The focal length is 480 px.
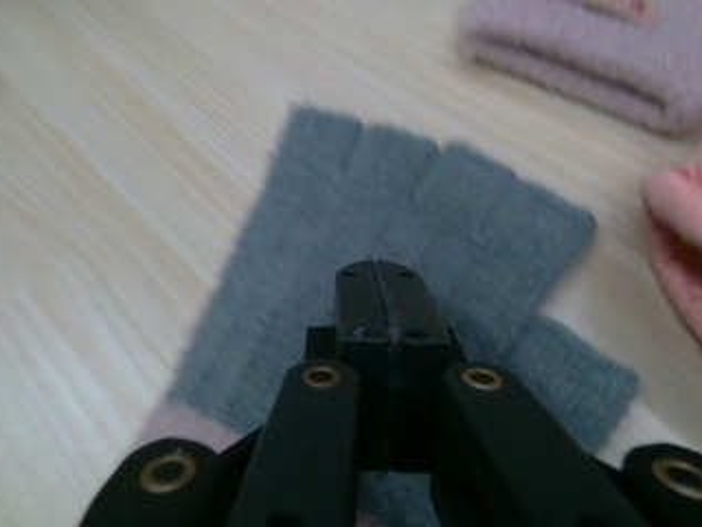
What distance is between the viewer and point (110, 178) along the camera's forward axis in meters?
0.154

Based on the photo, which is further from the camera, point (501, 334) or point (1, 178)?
point (1, 178)

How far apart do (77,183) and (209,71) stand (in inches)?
2.39

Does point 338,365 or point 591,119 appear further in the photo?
point 591,119

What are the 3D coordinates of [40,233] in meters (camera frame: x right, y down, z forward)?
(-0.100, -0.010, 0.147)

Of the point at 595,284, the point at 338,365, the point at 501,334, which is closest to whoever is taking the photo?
the point at 338,365

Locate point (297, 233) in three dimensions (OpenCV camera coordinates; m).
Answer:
(-0.016, -0.009, 0.142)

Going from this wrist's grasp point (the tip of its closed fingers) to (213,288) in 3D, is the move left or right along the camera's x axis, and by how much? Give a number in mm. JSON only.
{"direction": "left", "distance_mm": 43}

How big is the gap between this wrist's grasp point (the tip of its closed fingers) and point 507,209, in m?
0.046

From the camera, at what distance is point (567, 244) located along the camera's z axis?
0.137 metres

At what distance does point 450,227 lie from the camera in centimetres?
12.6

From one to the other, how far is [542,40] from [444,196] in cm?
6.5

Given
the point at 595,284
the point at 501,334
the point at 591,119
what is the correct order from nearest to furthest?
the point at 501,334, the point at 595,284, the point at 591,119

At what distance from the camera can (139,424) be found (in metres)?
0.124

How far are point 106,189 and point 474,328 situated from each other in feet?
0.403

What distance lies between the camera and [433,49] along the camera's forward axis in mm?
170

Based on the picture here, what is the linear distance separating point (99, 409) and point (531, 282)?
0.383 feet

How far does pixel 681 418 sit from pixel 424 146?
0.097 metres

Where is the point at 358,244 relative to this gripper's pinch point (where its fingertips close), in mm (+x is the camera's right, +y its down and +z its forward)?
(-1, -11, 16)

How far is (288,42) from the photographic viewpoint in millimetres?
174

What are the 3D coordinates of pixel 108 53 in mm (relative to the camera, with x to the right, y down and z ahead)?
(-93, -80, 176)

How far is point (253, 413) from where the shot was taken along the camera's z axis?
102 millimetres

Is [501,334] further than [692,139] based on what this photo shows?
No

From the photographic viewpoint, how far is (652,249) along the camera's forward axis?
0.135 meters

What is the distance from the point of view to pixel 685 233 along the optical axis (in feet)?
0.362

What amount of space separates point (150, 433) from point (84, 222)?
0.071 metres

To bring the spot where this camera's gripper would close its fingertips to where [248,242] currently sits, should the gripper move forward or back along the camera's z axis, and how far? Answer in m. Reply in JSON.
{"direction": "forward", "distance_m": 0.031}
